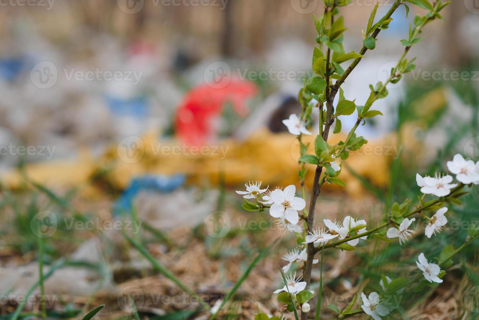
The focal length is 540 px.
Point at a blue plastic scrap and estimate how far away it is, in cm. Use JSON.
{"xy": [148, 186], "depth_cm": 73.1}
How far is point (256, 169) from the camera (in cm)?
79.2
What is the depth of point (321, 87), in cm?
32.0
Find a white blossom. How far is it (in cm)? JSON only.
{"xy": [435, 185], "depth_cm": 31.0}
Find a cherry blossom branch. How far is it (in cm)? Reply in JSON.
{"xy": [389, 222], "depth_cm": 31.9}
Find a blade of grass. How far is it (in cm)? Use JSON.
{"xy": [164, 270], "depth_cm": 42.6}
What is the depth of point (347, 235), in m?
0.326
